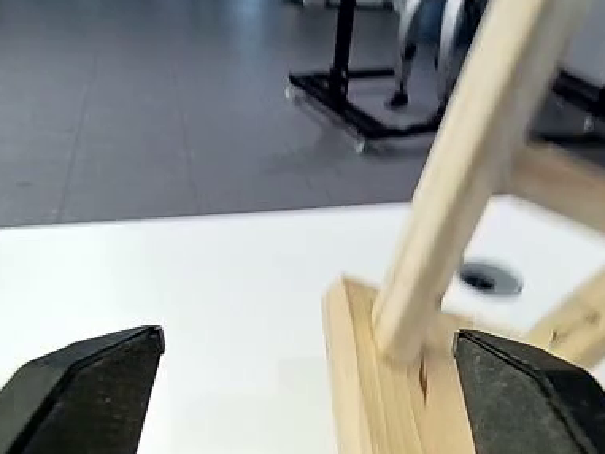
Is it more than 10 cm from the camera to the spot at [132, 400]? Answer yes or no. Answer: No
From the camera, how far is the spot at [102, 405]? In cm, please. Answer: 7.4 cm
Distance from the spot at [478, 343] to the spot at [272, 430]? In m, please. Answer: 0.212 m
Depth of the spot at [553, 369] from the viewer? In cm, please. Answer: 6.9 cm
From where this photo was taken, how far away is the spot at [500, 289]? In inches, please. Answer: 15.6 in
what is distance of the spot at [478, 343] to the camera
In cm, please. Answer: 8.7 cm
